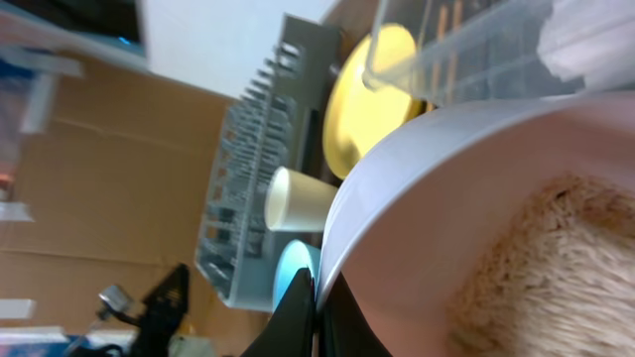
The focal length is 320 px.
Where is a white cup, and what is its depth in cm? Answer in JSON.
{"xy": [301, 196], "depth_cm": 37.2}
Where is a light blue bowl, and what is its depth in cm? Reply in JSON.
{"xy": [301, 254], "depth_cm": 39.9}
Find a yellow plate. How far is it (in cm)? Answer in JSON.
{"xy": [367, 112], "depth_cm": 40.1}
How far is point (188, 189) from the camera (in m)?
1.060
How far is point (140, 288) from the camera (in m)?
0.979
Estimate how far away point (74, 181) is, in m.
0.928
